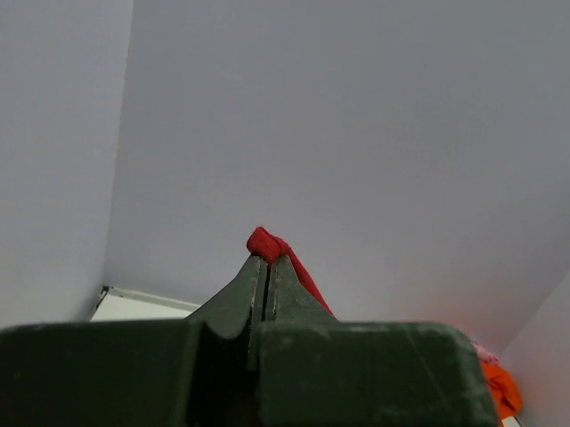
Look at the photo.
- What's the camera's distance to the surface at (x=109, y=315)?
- About 0.793 m from the camera.
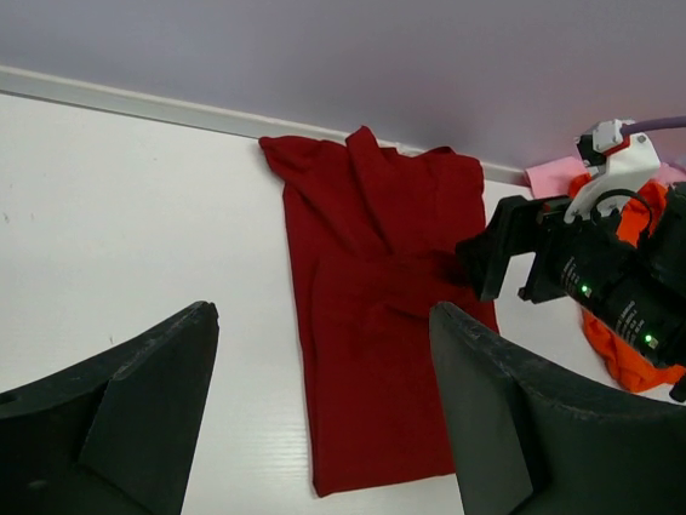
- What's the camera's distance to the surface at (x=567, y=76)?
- About 0.546 m from the camera.
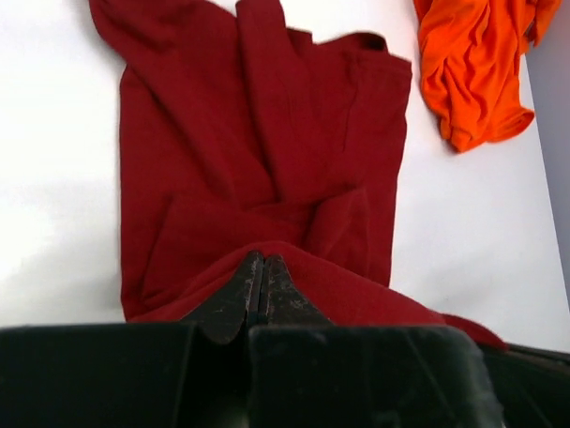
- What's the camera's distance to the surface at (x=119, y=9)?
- About 0.237 m from the camera.
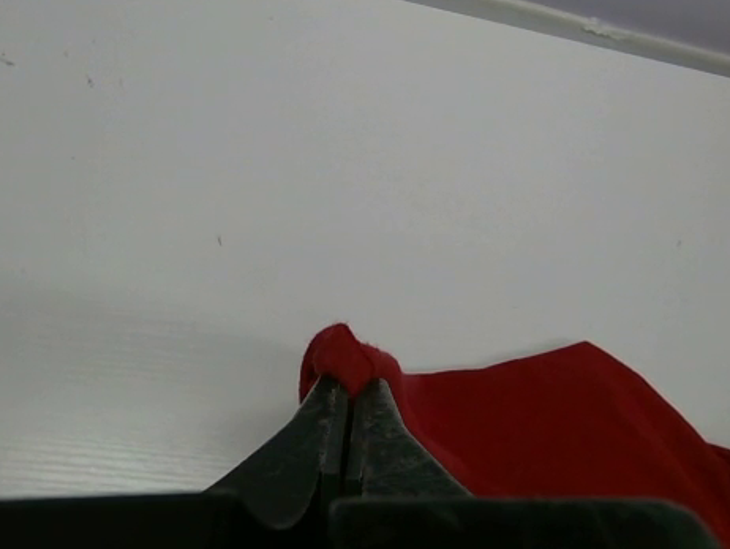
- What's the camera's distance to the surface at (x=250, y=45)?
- About 0.475 m from the camera.
